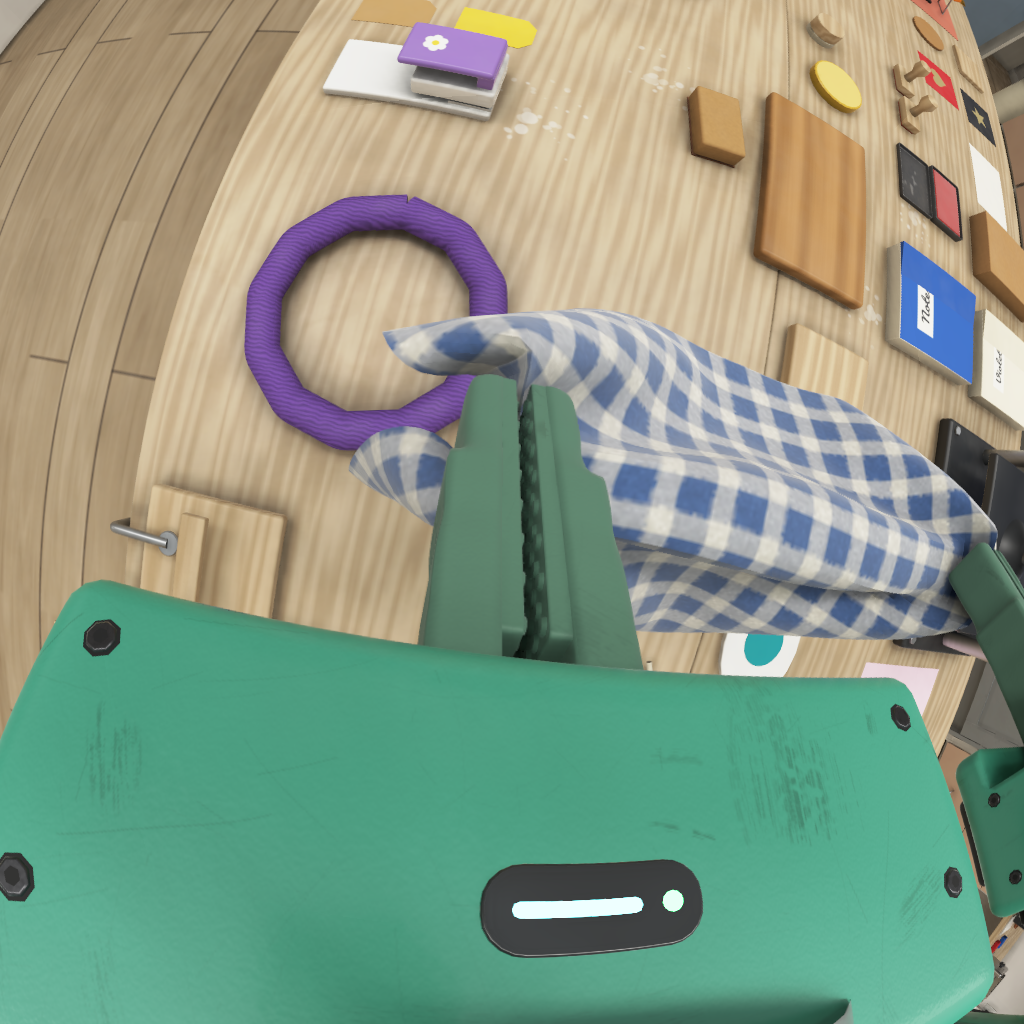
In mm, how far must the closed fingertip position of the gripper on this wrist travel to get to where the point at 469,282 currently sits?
338

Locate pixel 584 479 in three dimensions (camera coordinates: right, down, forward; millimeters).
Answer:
(13, -6, 96)

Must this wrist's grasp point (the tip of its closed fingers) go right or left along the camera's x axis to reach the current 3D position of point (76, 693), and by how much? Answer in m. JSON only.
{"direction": "left", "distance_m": 0.039}

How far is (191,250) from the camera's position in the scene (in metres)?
1.150

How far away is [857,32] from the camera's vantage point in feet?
1.608

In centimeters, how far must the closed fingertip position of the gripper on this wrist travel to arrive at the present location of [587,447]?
2.7

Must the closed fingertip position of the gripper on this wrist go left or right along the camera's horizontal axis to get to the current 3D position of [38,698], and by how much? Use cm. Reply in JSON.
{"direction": "left", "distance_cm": 4.3}

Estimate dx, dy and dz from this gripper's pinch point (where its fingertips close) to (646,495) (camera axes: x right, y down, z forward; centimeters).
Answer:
(3.7, 3.0, 0.2)

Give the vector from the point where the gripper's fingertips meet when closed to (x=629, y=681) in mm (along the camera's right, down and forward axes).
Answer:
(12, 52, -90)

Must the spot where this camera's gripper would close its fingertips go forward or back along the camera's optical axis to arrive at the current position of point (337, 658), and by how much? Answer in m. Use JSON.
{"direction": "back", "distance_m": 0.096}

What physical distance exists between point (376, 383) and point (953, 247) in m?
0.862

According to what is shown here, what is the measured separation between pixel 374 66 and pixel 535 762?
621 mm

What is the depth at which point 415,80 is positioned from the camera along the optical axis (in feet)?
1.274

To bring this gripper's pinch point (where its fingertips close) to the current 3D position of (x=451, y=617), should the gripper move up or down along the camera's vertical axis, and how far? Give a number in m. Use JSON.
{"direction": "down", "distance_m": 0.049}

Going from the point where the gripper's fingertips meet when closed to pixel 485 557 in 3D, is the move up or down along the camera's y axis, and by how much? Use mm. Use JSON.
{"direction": "down", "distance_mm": 42}

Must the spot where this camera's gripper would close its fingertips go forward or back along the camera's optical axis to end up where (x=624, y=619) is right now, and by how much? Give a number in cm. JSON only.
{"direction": "back", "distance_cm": 6.8}

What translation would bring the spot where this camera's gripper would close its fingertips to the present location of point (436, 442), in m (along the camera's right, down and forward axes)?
(-0.022, 0.015, 0.008)

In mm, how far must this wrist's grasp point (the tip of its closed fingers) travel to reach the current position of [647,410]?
56

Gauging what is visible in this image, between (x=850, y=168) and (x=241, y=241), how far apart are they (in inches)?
28.36

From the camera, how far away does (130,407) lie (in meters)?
1.171
